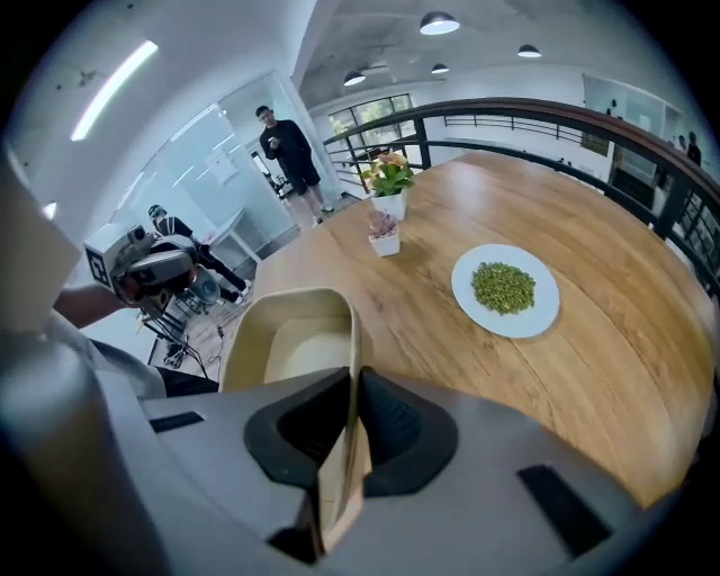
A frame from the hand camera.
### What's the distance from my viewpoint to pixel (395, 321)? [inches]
9.1 in.

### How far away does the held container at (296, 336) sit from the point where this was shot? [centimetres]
15.1 cm.

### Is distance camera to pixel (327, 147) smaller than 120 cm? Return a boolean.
False

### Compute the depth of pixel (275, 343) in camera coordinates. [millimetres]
152 mm.

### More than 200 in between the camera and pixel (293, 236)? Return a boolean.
False

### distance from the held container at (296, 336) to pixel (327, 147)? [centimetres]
340.3 cm.

